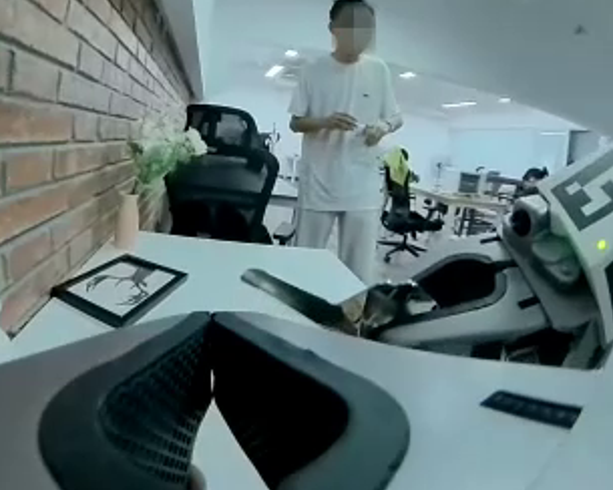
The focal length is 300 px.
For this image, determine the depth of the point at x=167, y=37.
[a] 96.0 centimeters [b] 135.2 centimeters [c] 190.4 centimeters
[a]
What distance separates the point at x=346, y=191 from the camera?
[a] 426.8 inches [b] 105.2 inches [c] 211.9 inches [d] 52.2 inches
[d]
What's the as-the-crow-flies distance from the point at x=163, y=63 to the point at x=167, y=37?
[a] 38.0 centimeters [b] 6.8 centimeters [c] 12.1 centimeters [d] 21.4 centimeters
[c]
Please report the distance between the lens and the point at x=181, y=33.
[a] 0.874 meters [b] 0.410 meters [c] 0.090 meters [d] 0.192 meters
[a]
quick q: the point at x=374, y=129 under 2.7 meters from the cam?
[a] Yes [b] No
[a]
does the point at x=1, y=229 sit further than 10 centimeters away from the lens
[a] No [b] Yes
[b]
